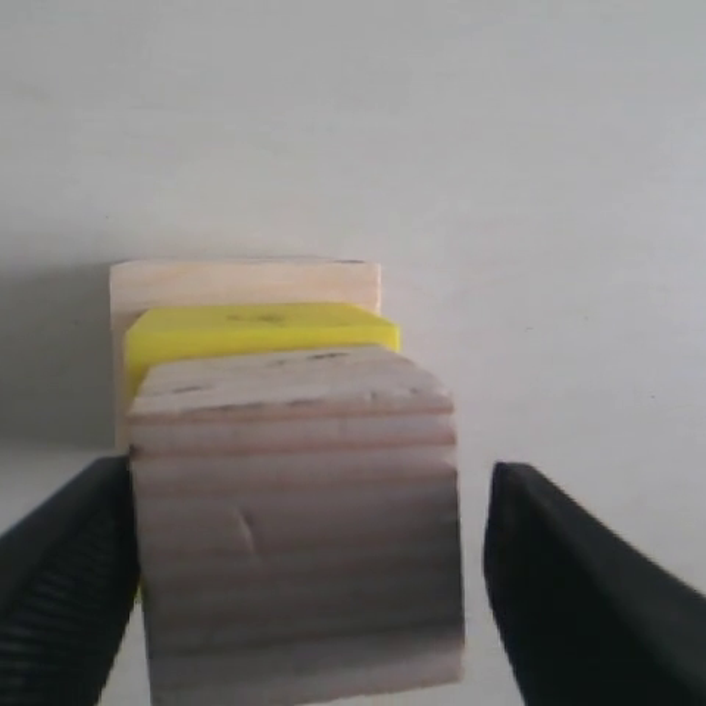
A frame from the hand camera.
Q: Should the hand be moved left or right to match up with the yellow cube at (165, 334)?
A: left
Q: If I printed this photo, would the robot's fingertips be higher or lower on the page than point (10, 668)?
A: higher
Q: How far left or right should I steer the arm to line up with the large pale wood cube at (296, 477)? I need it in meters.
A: 0.004 left
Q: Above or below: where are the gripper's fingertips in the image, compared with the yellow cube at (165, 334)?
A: below
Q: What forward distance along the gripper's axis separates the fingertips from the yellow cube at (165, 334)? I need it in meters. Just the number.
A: 0.041
